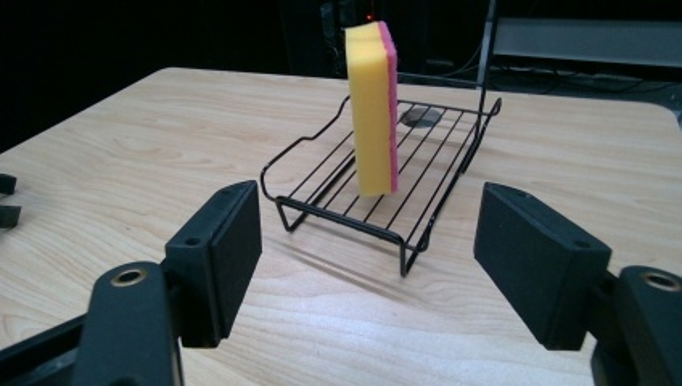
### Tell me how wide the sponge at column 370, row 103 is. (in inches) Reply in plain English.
The width of the sponge at column 370, row 103 is 1.1 in.

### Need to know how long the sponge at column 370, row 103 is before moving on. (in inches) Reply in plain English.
Tip to tip, the sponge at column 370, row 103 measures about 4.9 in.

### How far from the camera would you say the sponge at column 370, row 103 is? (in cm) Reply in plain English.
The estimated depth of the sponge at column 370, row 103 from the camera is 22.2 cm.

